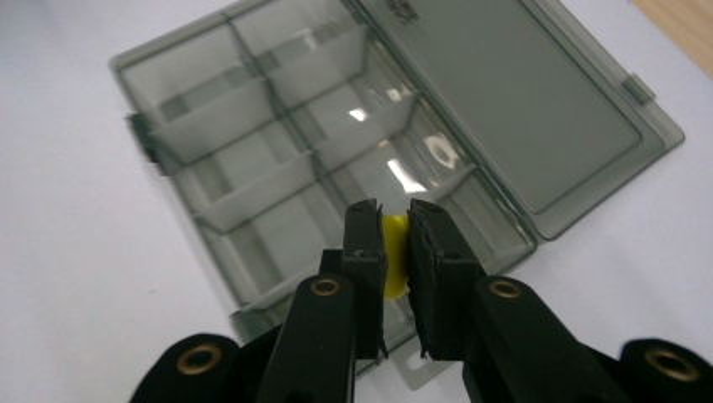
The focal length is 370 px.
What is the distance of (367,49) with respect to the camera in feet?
0.712

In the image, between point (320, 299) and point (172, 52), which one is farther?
point (172, 52)

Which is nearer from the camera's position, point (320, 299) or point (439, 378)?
point (320, 299)

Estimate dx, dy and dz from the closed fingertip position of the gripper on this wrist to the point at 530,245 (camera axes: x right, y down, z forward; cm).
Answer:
(7.4, 1.5, 5.9)

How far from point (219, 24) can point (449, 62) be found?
0.467 feet

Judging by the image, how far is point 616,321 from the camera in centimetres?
19.9

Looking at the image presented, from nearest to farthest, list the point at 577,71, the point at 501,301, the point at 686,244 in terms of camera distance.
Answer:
1. the point at 501,301
2. the point at 686,244
3. the point at 577,71

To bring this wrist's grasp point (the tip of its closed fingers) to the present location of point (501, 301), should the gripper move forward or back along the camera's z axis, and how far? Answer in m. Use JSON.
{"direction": "back", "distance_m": 0.052}

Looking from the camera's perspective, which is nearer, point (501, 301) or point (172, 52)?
point (501, 301)

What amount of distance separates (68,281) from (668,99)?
0.382 meters

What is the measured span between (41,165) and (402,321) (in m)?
0.229

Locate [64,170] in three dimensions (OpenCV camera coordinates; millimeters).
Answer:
(-172, -18, 214)

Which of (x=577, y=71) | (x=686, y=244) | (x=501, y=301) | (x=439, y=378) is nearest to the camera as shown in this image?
(x=501, y=301)

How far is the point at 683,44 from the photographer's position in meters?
0.259

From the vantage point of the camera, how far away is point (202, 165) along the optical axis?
0.216m

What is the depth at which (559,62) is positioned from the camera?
0.242 metres

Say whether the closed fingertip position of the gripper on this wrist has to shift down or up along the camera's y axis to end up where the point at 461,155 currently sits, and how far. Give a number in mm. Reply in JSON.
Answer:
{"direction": "up", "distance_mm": 30}

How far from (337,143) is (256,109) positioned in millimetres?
55

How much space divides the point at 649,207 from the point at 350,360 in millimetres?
244

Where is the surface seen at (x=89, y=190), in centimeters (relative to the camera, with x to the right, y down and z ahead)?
(-15.5, -0.6, 21.1)

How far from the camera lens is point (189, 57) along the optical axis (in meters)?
0.207

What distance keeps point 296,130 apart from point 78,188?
0.431 ft

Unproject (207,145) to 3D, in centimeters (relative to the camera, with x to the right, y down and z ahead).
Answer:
(-8.5, -3.2, 20.8)

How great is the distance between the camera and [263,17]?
0.206 m

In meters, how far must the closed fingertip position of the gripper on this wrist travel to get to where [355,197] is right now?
0.101

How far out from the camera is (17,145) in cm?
21.8

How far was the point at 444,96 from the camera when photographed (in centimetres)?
23.2
